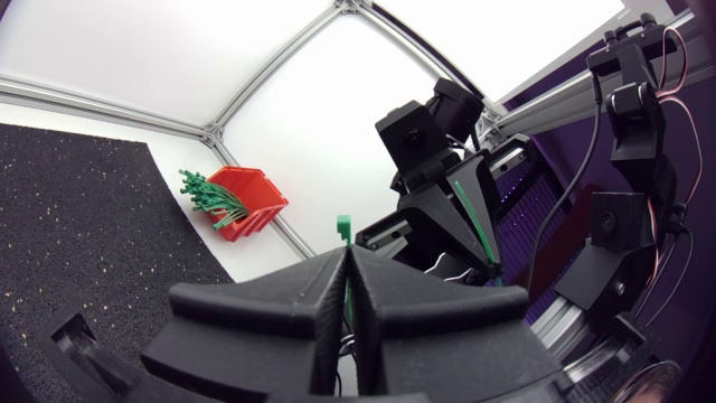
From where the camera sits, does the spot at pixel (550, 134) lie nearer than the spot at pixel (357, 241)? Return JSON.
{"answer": false}
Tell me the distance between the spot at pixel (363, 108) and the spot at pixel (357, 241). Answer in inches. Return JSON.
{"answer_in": 26.8}
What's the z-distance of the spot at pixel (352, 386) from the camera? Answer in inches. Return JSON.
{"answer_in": 17.0}
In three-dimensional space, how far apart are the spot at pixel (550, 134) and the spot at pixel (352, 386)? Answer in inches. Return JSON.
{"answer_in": 110.4}
